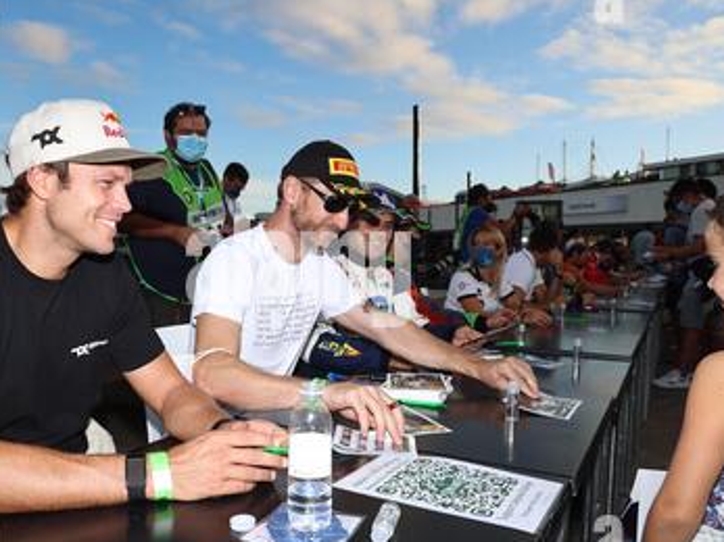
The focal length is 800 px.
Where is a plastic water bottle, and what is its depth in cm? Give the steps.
Position in the image: (309, 461)
Edge pixels: (309, 530), (311, 382)
Size in pixels = sqrt((311 - 309)^2 + (530 - 382)^2) = 148 px
Actual size ≈ 19.8 cm
Depth = focal length * actual size / size in pixels = 800 * 19.8 / 148 = 107.0 cm
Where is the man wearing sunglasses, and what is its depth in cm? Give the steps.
Position in the image: (297, 292)
Edge pixels: (230, 238), (535, 392)
Size in pixels = sqrt((535 - 230)^2 + (392 - 238)^2) = 342 px
Actual size ≈ 82.0 cm
Depth = focal length * actual size / size in pixels = 800 * 82.0 / 342 = 191.8 cm
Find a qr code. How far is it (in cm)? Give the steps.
Position in the image: (451, 486)
Edge pixels: (384, 480), (510, 493)
Size in pixels = sqrt((510 - 384)^2 + (493 - 480)^2) = 127 px
Actual size ≈ 18.2 cm
Depth = focal length * actual size / size in pixels = 800 * 18.2 / 127 = 114.6 cm
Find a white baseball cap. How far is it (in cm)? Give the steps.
Position in the image: (76, 138)
Edge pixels: (11, 132), (163, 159)
Size in pixels = sqrt((163 - 11)^2 + (159 - 132)^2) = 154 px
Actual size ≈ 26.4 cm
Depth = focal length * actual size / size in pixels = 800 * 26.4 / 154 = 137.1 cm
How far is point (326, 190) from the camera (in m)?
1.92
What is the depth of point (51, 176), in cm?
135.4
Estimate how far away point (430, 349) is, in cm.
196.4
